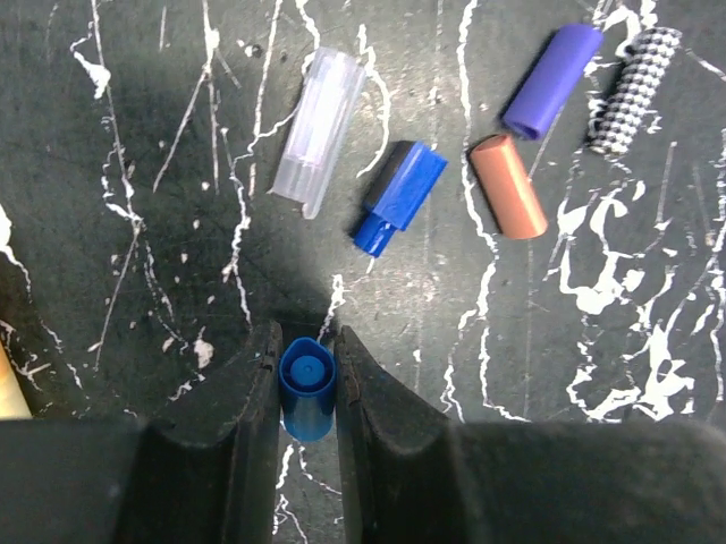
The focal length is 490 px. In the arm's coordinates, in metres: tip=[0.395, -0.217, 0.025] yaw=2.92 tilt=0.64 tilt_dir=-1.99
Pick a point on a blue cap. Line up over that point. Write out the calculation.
Blue cap: pixel (307, 391)
Where the gripper would land: (307, 334)
Gap right in the image ≈ -0.004 m
Gap up in the image ≈ -0.003 m
Image right, in the arm's axes = (cos(yaw), sin(yaw)) = (cos(2.92), sin(2.92)) = (-0.976, 0.220)
Image up, in the arm's axes = (-sin(yaw), cos(yaw)) = (-0.220, -0.976)
Move = gap right × image right + gap up × image up = -0.004 × (-0.976, 0.220) + (-0.003) × (-0.220, -0.976) = (0.005, 0.002) m
Goal = tip + move = (0.395, -0.217) + (0.005, 0.002) = (0.400, -0.215) m
Distance to move = √(0.005² + 0.002²) = 0.005 m
Lined up before the move (within 0.02 m)? 0.005 < 0.02, so yes
